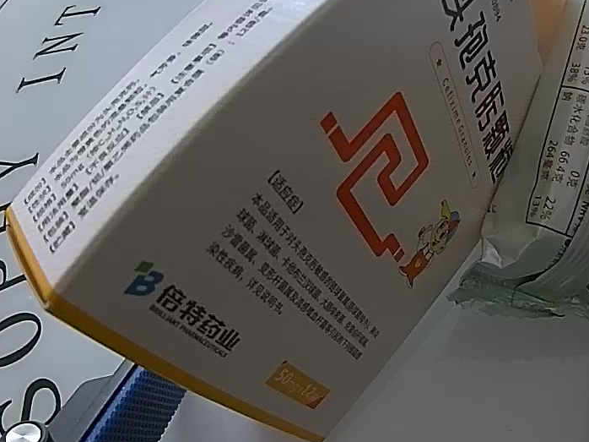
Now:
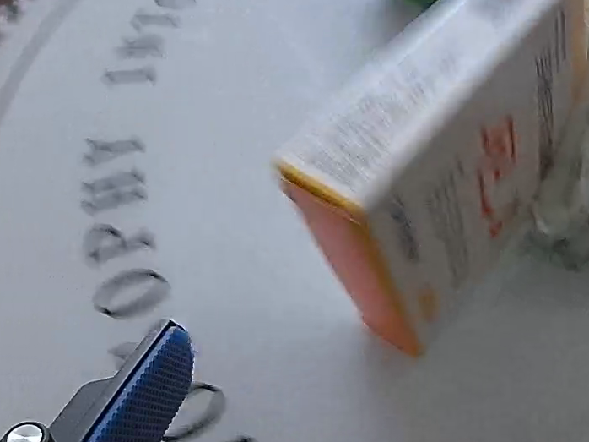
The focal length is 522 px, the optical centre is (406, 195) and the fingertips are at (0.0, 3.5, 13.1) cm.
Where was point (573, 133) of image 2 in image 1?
[542, 106]
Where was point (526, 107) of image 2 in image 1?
[440, 76]
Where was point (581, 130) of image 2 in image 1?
[554, 100]
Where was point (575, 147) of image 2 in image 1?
[545, 127]
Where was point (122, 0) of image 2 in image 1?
out of view
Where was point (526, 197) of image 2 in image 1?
[470, 210]
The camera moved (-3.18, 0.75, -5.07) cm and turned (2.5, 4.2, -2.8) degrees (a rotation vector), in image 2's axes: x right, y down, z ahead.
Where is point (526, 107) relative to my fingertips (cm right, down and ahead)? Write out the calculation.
Same point in image 1: (440, 76)
Lens distortion: small
Corrected for the turn = (440, 76) rotated by (-2.5, -4.2, 2.8) degrees = (407, 101)
Parallax in x = 407 − 526 = -119 px
Pixels from centre = 407 − 406 = 1 px
Depth = (focal length × move right − pixels from centre × move ahead) / parallax = (522 × (-3.18) − 1 × (-5.07)) / (-119) = (-1659.96 − (-5.07)) / (-119) = -1654.89 / (-119) = 13.9 cm
Right of the camera = (x − centre x) × depth / focal length = (526 − 406) × 13.9 / 522 = 3.2 cm
Down from the camera = (y − centre y) × depth / focal length = (107 − 195) × 13.9 / 522 = -2.3 cm
Offset = (right, down, depth) − fingertips = (3.2, -2.3, 13.9) − (0.0, 3.5, 13.1) = (3.2, -5.8, 0.8) cm
Between the fingers? no
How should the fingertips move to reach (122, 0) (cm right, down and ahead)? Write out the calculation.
Same point in image 1: out of view, so can't triangulate
Estimated depth ≈ 25.1 cm
Right of the camera ≈ -16.2 cm
Down from the camera ≈ -11.1 cm
Offset = (right, down, depth) − fingertips = (-16.2, -11.1, 25.1) − (0.0, 3.5, 13.1) = (-16.2, -14.6, 12.0) cm
Between the fingers? no
